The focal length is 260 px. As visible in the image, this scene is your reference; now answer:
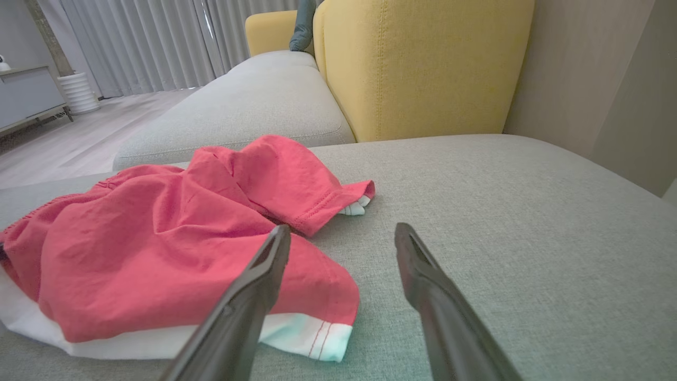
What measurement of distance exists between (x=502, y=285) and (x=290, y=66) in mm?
1464

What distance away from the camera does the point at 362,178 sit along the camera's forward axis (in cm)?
29.5

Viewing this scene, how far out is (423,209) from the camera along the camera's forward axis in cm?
24.0

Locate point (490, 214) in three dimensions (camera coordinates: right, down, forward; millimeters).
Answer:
(135, 3, 232)

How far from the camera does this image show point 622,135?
0.39 metres

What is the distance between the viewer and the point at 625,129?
0.39 meters

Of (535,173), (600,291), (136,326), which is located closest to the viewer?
(136,326)

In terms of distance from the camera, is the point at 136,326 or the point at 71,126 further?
the point at 71,126

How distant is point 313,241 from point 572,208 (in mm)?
241

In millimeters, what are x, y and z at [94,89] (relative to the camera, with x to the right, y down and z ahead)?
(-3043, -1531, 3114)

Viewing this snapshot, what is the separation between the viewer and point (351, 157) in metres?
0.35

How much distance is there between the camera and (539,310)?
15.7 cm

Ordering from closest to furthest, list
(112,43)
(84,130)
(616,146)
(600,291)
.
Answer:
(600,291)
(616,146)
(84,130)
(112,43)

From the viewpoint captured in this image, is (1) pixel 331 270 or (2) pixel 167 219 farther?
(2) pixel 167 219

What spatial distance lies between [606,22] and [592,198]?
1.020 feet

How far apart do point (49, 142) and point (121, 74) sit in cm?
178.8

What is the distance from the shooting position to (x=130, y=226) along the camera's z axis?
16.7 centimetres

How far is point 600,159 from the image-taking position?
0.41m

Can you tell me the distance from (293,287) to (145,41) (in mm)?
4180

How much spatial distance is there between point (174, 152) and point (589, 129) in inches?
30.33

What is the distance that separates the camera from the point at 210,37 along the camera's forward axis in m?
3.07

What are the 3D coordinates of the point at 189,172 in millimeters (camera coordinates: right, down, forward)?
(-105, -27, 182)

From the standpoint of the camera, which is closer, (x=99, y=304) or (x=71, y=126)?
(x=99, y=304)
